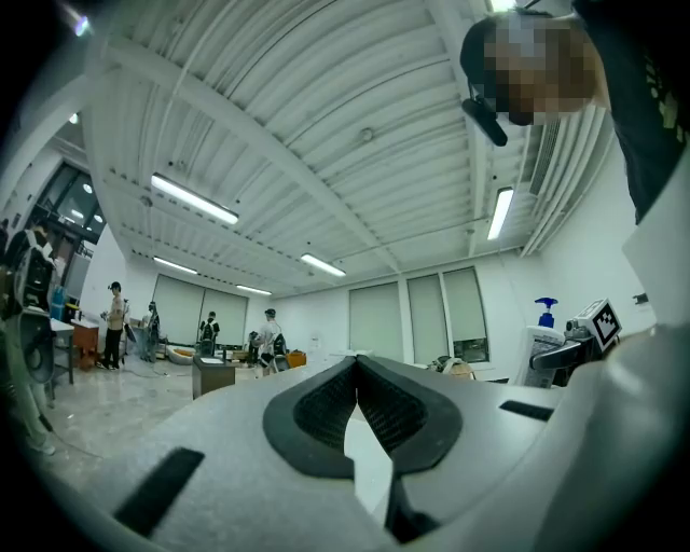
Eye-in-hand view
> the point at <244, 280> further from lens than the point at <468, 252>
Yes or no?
Yes
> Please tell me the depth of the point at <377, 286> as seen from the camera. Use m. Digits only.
4.29
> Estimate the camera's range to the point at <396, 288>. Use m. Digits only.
4.02
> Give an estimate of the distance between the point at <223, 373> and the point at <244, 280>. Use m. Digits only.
4.01
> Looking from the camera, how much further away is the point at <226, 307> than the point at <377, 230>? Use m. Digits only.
2.38
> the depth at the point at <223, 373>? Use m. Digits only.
1.59
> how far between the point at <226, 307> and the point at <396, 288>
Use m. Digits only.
5.72
